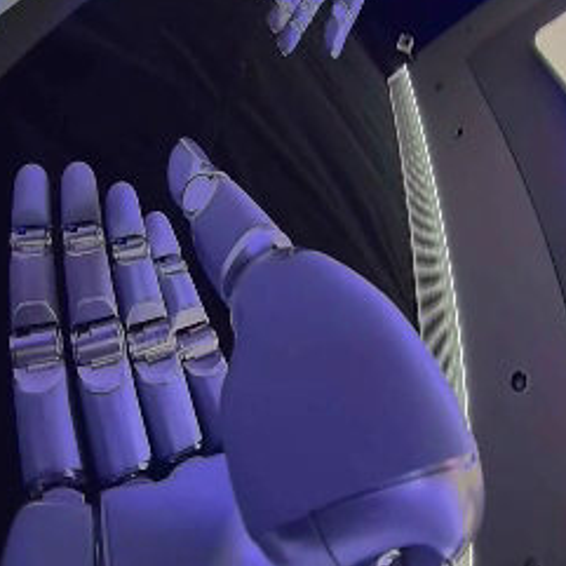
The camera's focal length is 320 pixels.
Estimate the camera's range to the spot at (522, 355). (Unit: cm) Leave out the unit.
112.7
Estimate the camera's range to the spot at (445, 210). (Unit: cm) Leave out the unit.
175.8
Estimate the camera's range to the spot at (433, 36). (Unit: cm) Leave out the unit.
250.5
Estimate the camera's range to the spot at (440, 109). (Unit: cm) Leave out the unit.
213.3
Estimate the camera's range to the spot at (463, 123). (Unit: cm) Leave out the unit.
188.7
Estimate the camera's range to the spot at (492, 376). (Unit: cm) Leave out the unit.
119.4
